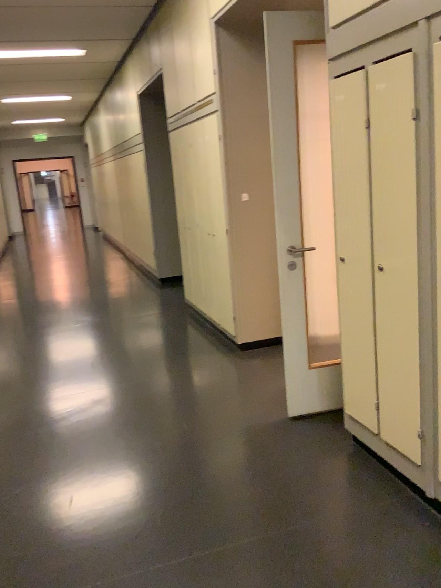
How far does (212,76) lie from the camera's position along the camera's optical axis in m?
3.79

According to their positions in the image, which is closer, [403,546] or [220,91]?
[403,546]

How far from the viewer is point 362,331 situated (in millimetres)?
2424

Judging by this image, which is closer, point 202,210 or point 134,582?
point 134,582

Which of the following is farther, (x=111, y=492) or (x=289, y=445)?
(x=289, y=445)

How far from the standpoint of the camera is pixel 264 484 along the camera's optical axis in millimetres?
2527

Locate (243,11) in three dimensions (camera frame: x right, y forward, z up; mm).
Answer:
(150, 3564, 1852)

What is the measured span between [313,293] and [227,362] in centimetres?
139

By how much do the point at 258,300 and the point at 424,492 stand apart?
2294mm

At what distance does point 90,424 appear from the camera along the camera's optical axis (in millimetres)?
3262

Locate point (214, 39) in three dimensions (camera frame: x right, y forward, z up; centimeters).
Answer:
(-4, 375, 175)

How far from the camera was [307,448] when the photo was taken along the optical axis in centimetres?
281

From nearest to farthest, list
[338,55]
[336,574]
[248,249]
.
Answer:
[336,574] < [338,55] < [248,249]

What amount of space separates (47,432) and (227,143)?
7.60 feet

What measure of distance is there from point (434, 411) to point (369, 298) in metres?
0.54

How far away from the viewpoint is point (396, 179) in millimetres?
2101

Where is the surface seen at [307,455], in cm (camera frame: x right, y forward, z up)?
(43, 273, -80)

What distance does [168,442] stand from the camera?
2.98m

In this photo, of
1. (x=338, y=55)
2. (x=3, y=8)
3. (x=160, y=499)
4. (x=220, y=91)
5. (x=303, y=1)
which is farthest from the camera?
(x=3, y=8)

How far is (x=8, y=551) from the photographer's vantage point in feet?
7.25

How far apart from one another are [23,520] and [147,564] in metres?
0.67

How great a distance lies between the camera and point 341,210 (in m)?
2.46

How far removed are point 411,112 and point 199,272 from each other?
3092mm
